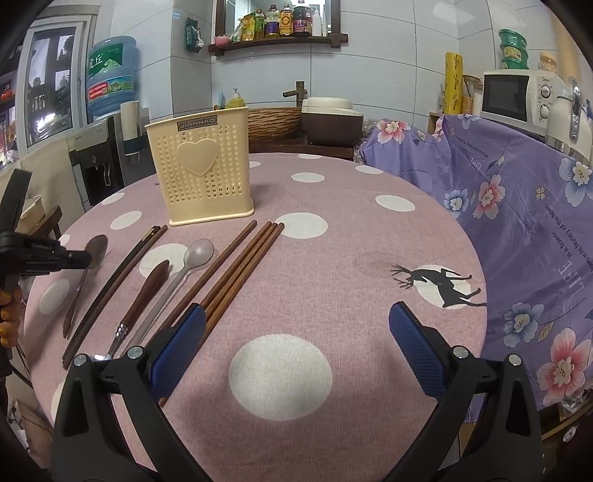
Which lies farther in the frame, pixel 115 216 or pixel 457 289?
pixel 115 216

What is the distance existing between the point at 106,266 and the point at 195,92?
1129 mm

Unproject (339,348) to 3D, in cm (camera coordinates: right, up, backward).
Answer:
(3.1, -8.1, -15.3)

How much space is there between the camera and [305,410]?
0.113 metres

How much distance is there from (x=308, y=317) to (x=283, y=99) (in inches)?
49.22

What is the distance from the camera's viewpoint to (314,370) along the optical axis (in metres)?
0.139

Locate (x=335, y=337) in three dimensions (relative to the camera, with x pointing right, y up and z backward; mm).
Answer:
(29, -75, -162)

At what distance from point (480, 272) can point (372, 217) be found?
176 millimetres

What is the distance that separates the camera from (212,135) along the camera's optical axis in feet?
0.823

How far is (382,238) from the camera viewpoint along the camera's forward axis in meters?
0.275

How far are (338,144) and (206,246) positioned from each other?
0.696m

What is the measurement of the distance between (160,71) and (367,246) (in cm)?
115.2

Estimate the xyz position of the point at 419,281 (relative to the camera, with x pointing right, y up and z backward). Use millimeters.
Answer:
(126, -43, -207)

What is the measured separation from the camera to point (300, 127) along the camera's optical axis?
919 millimetres

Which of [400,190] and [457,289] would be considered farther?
[400,190]

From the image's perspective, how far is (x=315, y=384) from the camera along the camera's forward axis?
12.9 centimetres

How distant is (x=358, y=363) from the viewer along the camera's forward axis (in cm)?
14.1

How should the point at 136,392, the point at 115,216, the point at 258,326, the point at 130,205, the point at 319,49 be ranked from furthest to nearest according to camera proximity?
the point at 319,49, the point at 130,205, the point at 115,216, the point at 258,326, the point at 136,392

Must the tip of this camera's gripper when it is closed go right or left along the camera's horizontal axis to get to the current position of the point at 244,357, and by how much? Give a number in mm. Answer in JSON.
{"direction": "left", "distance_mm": 39}

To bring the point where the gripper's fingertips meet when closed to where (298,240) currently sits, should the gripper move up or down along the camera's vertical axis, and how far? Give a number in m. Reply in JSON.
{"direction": "up", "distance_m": 0.035}

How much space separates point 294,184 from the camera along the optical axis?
435mm

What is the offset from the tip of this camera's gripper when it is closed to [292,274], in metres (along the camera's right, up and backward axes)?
(-0.005, 0.001, -0.094)

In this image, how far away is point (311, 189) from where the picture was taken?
0.412 m

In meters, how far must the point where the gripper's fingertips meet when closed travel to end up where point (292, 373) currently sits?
0.056

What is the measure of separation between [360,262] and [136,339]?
23.3cm

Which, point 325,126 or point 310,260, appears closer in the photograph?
point 310,260

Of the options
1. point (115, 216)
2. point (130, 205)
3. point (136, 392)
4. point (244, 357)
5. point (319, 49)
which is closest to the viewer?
point (136, 392)
